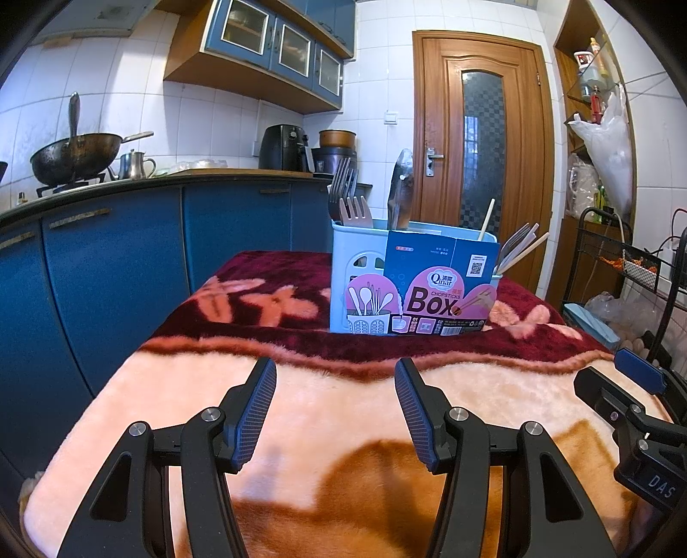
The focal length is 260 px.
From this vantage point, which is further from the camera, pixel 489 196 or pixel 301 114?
pixel 301 114

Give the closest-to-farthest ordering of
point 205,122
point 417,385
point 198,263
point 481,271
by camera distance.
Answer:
point 417,385 → point 481,271 → point 198,263 → point 205,122

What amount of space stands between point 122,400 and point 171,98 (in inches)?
49.93

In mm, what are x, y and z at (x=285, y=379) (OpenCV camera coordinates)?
(-41, 67, 197)

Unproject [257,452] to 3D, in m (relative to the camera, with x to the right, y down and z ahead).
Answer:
(-0.048, 0.095, 0.133)

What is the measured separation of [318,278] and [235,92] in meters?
1.33

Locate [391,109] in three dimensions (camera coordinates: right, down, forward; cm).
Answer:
(33.2, -114.6, 133.2)

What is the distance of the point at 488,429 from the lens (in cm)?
7.0

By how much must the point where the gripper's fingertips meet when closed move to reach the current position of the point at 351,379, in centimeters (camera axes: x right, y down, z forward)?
(1.1, 3.2, 6.9)

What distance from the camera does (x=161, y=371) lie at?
0.19 metres

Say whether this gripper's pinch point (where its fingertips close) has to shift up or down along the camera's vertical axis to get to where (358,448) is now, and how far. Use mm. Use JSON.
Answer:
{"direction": "down", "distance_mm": 59}

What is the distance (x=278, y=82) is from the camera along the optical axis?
970mm

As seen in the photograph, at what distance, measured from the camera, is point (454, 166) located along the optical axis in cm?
130.0

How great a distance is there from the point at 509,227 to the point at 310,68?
143.9 centimetres

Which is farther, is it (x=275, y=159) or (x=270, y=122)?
(x=270, y=122)

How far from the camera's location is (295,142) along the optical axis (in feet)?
3.73

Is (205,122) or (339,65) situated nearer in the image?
(205,122)

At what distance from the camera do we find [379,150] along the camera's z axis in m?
1.47

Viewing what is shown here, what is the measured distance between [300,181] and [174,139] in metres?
0.64

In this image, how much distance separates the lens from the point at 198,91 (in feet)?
2.81

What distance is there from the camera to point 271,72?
868mm

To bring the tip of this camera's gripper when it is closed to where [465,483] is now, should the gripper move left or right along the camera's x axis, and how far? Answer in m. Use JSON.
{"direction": "right", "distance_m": 0.032}

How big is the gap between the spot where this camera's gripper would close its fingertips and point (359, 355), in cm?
10.4

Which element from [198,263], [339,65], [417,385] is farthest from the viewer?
[339,65]

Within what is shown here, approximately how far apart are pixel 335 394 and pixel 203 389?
10.2cm

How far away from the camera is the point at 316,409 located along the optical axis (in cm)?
17.0
